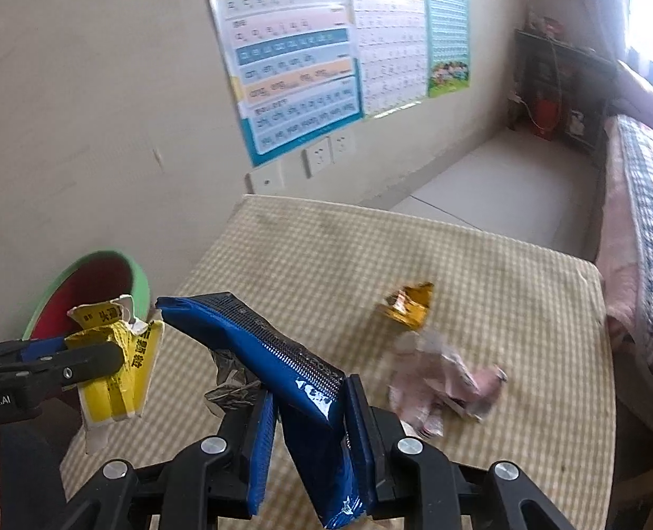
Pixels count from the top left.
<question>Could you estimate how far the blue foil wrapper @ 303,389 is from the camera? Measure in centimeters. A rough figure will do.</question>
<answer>10 centimeters</answer>
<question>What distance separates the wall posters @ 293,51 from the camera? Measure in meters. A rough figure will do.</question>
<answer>0.63 meters</answer>
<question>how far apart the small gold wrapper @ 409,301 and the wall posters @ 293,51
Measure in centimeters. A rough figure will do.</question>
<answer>64 centimeters</answer>
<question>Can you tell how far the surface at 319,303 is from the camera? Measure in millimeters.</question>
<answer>345 millimeters</answer>
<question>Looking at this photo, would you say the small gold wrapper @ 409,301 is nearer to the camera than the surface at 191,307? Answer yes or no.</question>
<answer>No</answer>
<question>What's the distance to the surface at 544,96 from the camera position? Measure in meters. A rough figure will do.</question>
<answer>1.60 meters</answer>
